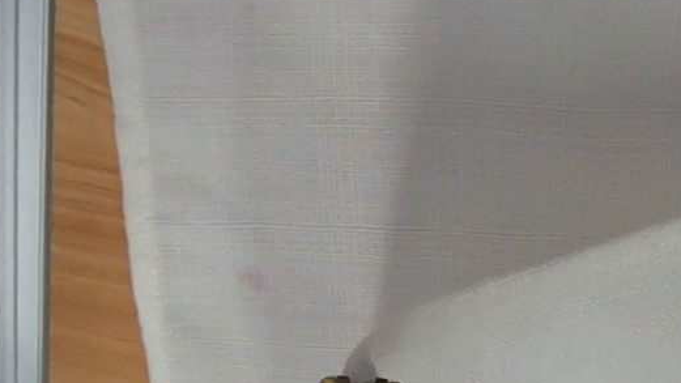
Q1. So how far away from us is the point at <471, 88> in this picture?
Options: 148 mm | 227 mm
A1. 227 mm

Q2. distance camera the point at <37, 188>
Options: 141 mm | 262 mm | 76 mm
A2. 262 mm

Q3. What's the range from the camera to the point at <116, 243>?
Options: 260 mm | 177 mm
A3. 260 mm

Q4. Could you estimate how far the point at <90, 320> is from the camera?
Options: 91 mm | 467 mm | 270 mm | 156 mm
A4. 270 mm

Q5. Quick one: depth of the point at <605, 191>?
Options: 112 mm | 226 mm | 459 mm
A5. 226 mm

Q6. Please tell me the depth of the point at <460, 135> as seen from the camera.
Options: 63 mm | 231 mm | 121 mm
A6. 231 mm

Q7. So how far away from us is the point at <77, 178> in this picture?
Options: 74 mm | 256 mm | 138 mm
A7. 256 mm

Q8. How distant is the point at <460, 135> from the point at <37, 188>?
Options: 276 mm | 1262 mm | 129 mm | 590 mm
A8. 129 mm

